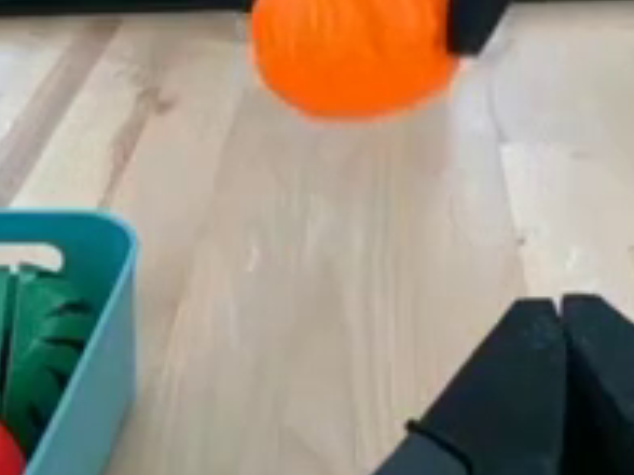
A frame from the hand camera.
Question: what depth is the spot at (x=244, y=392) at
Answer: 0.38 m

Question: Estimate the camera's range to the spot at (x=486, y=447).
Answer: 0.07 m

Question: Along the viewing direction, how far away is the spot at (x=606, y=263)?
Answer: 0.43 m

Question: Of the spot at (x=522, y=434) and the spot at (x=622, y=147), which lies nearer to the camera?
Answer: the spot at (x=522, y=434)

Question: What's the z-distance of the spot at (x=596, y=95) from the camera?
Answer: 0.57 m

